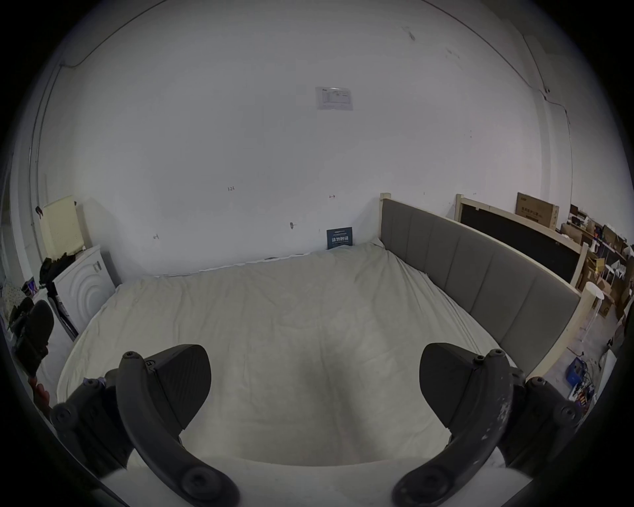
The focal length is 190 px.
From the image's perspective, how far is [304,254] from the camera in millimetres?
1169

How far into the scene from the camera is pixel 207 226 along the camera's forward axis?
1.050 m

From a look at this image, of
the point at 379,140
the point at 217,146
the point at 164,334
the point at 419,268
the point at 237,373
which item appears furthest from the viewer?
the point at 379,140

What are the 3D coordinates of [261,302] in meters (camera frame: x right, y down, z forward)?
(-0.232, 0.201, 0.747)

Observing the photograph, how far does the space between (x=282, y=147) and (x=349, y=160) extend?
41.4 cm

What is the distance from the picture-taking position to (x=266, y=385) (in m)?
0.419

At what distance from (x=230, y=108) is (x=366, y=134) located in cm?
84.9

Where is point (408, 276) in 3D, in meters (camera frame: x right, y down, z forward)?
(0.413, 0.103, 0.781)

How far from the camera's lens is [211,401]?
1.148 feet

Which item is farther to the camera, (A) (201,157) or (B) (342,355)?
(A) (201,157)

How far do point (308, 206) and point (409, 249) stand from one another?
64.0cm

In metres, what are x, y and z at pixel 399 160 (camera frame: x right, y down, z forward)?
(0.564, -0.642, 1.113)

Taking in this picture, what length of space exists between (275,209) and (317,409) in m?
1.024

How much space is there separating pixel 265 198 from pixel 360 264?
670 mm

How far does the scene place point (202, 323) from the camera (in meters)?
0.623

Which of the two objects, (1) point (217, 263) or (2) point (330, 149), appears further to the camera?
(1) point (217, 263)

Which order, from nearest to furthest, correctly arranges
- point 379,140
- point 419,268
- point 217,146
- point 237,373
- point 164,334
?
1. point 237,373
2. point 164,334
3. point 419,268
4. point 217,146
5. point 379,140

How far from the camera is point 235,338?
1.850 feet

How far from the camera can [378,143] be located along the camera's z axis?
3.430 ft

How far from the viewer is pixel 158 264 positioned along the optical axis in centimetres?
105.9

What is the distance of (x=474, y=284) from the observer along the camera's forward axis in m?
0.483

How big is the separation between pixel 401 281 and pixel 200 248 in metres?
1.199

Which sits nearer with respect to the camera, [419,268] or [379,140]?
[419,268]
